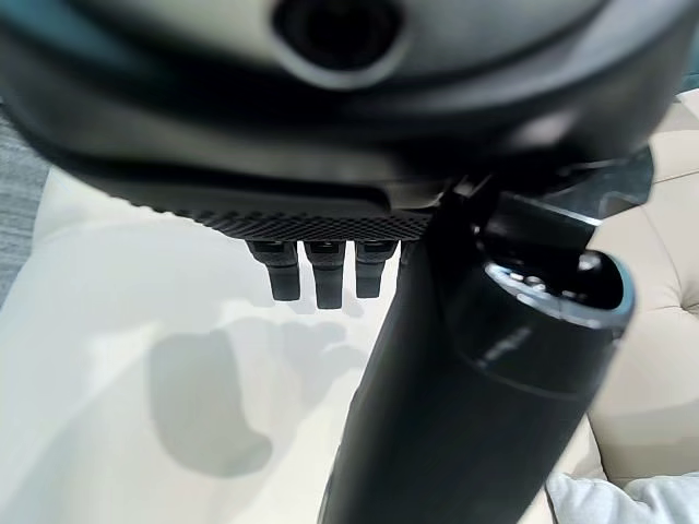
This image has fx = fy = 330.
Tell me the distance from the viewpoint to the spot at pixel (284, 435).

~188mm.

How far off is the spot at pixel (39, 401) from whoever took this picture?

~156mm.

Estimate the distance between the camera and the spot at pixel (241, 391).

~183mm.

How far is the spot at pixel (139, 185) from where the picture was taken?

~63mm.

